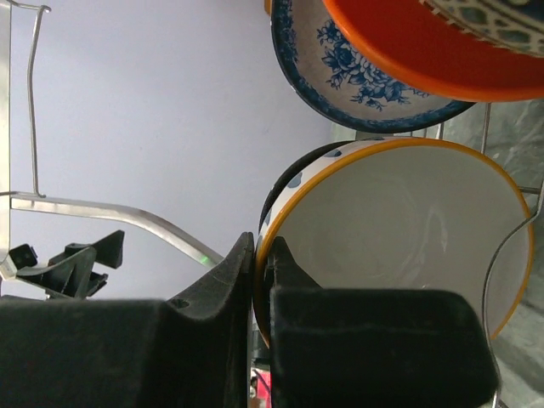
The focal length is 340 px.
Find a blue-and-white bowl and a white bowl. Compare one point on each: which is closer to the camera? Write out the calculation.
Blue-and-white bowl: at (335, 80), depth ≈ 20.5 cm
White bowl: at (406, 212), depth ≈ 15.7 cm
Depths: 15.7 < 20.5
Closer to the camera: white bowl
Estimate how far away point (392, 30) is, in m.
0.097
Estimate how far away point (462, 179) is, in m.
0.141
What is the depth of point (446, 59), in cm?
9.6
